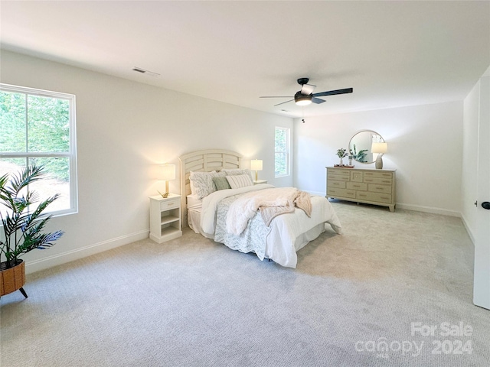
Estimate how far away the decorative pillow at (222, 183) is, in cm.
435.2
